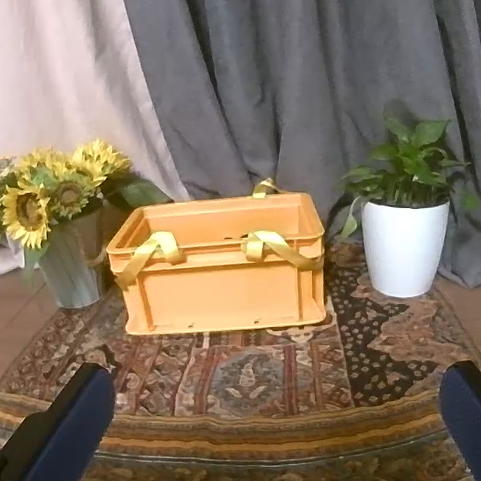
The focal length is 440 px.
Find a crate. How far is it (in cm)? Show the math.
Position in the image: (224, 265)
Edges: (110, 272), (324, 257)
Size in pixels = √((324 − 110)² + (272 − 257)²) = 215 px
Physical size ≈ 28.7 cm
Distance = focal length × physical size ÷ size in pixels = 440 × 28.7 ÷ 215 = 58.7 cm
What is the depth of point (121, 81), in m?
0.728
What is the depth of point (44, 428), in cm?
7.6
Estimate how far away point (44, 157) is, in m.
0.612
